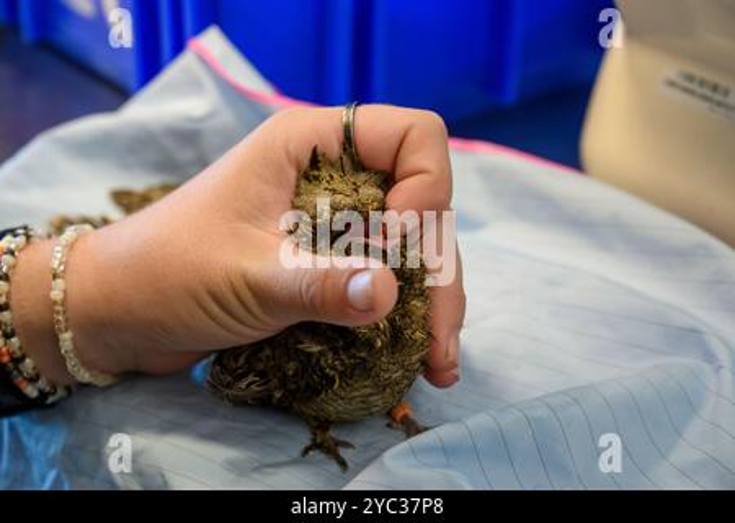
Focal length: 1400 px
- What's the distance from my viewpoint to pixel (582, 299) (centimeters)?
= 57.3
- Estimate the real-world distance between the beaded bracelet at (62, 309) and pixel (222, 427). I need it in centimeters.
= 7.4
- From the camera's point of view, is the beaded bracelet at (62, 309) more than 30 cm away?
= yes
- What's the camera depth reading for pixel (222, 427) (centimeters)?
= 51.8
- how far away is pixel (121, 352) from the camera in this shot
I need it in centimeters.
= 52.7
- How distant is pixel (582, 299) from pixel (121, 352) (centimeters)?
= 18.6
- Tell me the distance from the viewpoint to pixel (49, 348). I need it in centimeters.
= 53.2
